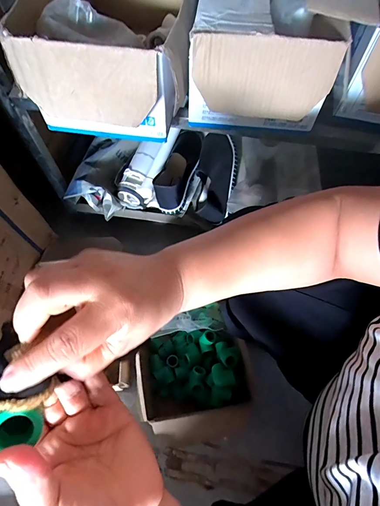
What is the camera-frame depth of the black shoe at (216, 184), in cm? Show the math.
Edge pixels: (225, 134), (207, 221)
Actual size across the line of sight ≈ 23.3 cm
Apparent size = √((225 − 207)² + (221 − 134)²) = 89 px
Focal length ≈ 310 px
Distance = focal length × actual size / apparent size = 310 × 23.3 / 89 = 81.2 cm
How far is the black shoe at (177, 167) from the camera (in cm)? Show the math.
Edge pixels: (190, 131), (162, 212)
Actual size across the line of sight ≈ 23.0 cm
Apparent size = √((190 − 162)² + (212 − 131)²) = 86 px
Distance = focal length × actual size / apparent size = 310 × 23.0 / 86 = 82.9 cm
